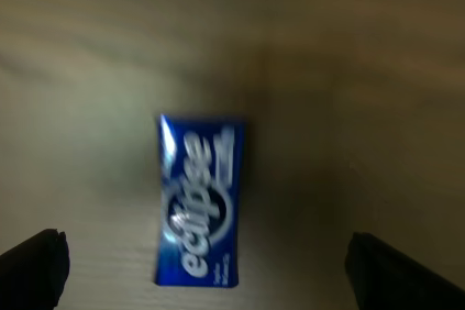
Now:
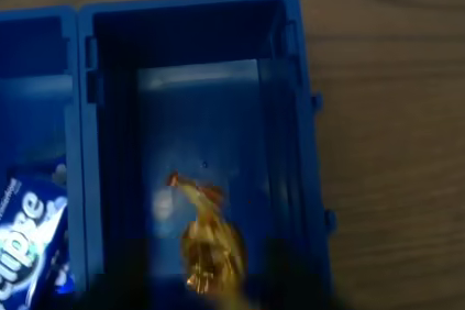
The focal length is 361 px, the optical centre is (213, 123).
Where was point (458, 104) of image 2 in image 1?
out of view
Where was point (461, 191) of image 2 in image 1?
out of view
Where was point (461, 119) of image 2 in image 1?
out of view
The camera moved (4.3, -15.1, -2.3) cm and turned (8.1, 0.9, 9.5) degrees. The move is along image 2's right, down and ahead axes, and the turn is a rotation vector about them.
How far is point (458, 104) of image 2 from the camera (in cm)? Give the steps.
In image 1: out of view, so can't triangulate
Depth by eye ≈ 25.5 cm
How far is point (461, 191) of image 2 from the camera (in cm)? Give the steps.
In image 1: out of view, so can't triangulate
Depth by eye ≈ 24.9 cm
